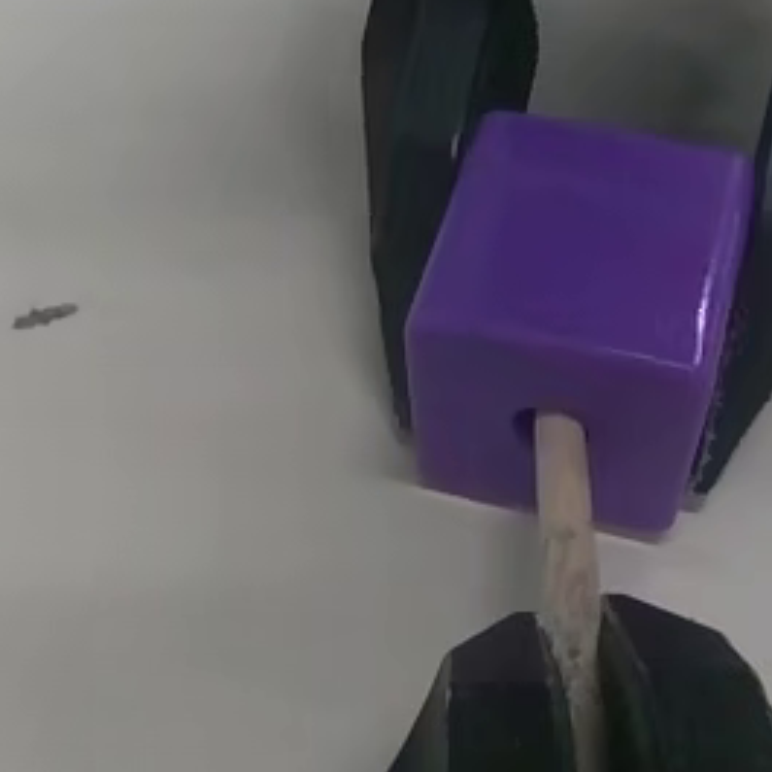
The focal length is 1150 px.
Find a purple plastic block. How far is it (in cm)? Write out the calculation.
Pixel: (575, 292)
Edges: (420, 288), (719, 350)
Size in pixels = √((719 − 420)² + (350 − 288)²) = 305 px
True size ≈ 2.7 cm
Distance from the camera = focal length × true size / size in pixels = 1150 × 2.7 / 305 = 10.2 cm
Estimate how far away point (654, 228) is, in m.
0.105
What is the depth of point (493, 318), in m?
0.100
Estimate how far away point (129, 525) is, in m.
0.117
